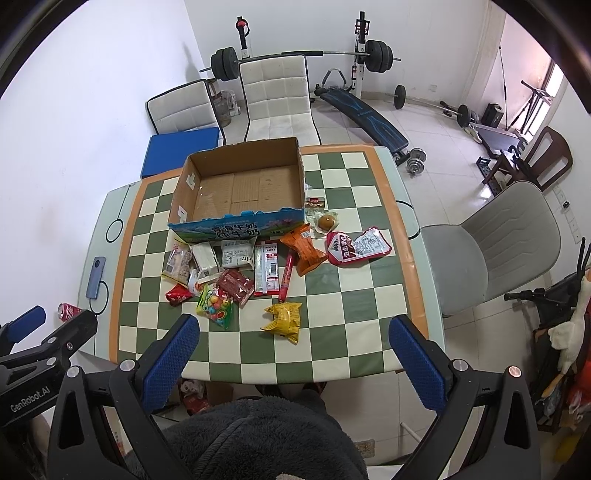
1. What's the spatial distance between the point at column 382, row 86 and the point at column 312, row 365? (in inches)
98.4 inches.
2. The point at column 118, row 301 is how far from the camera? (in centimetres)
54.2 centimetres.
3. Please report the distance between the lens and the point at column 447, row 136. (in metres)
1.673 metres.
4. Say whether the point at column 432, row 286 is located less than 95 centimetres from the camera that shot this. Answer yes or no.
Yes.
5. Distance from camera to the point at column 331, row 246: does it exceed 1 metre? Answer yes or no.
No.
